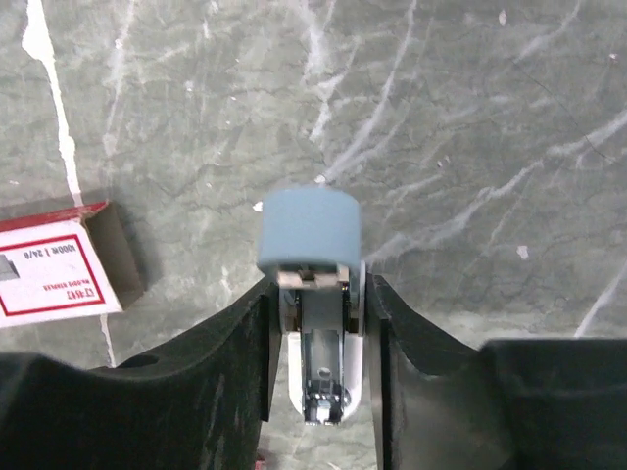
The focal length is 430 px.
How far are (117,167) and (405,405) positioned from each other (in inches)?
5.26

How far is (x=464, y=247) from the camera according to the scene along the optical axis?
14.6 cm

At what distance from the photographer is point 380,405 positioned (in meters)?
0.102

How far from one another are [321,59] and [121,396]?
0.116m

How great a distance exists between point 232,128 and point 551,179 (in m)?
0.107

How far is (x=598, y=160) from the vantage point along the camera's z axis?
0.425ft

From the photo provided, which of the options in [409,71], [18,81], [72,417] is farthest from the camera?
[18,81]

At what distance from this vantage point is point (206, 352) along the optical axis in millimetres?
83

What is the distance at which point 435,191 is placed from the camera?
0.141 meters

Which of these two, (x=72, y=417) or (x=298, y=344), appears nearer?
(x=72, y=417)

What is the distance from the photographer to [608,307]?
0.474 feet

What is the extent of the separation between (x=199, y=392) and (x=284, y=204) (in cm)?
6.0

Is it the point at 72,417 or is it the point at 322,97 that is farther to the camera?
the point at 322,97

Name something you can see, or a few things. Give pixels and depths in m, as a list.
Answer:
- red-and-white staple box (25, 264): 0.157 m

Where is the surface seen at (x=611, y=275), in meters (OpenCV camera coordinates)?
(0.104, 0.014, 0.141)

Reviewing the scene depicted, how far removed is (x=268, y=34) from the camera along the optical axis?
13.4 cm

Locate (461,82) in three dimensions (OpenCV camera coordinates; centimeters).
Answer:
(4.6, -4.7, 12.9)

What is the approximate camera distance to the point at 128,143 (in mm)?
153
